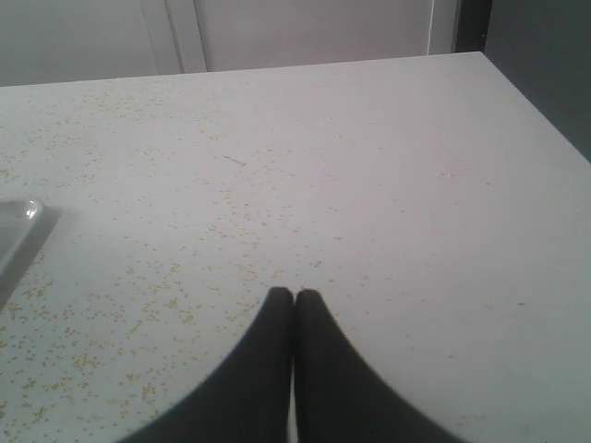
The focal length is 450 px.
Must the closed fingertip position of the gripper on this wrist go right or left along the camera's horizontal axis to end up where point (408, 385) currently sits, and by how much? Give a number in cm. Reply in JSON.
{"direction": "right", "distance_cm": 6.7}

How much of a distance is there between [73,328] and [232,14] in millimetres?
653

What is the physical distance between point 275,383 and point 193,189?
1.277ft

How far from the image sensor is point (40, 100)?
66.9 centimetres

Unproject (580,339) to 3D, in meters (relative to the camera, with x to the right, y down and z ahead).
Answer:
(0.177, 0.084, 0.284)

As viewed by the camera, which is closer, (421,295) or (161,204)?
(421,295)

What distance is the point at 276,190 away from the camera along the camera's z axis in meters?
0.439

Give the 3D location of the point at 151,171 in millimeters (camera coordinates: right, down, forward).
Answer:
(-151, -33, 483)

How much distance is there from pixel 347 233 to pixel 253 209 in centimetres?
9.2

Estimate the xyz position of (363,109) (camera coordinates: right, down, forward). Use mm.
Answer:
(87, -117, 569)

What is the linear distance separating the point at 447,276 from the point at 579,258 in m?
0.099

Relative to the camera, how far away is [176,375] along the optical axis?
11.18 inches

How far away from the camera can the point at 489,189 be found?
0.417 metres

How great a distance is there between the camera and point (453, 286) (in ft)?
1.070

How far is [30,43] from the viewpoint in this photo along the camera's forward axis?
2.681 feet

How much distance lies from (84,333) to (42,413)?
0.185 ft

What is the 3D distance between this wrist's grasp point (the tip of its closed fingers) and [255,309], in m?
0.207

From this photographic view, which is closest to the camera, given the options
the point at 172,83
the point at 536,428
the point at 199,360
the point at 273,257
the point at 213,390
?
the point at 213,390

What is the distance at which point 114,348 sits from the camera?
11.93 inches

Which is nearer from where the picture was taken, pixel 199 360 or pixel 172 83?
pixel 199 360

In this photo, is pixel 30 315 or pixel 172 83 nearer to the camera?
pixel 30 315

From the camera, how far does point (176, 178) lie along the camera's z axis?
0.468 metres

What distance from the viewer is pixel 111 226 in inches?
16.16

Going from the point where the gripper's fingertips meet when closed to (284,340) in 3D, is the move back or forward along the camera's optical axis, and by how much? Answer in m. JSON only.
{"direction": "back", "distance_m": 0.030}

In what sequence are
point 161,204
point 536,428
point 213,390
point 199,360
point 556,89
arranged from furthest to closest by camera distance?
point 556,89 > point 161,204 > point 199,360 > point 536,428 > point 213,390

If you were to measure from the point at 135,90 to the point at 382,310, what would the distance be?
52.6cm

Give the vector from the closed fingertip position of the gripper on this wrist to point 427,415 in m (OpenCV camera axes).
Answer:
(0.074, 0.085, 0.132)
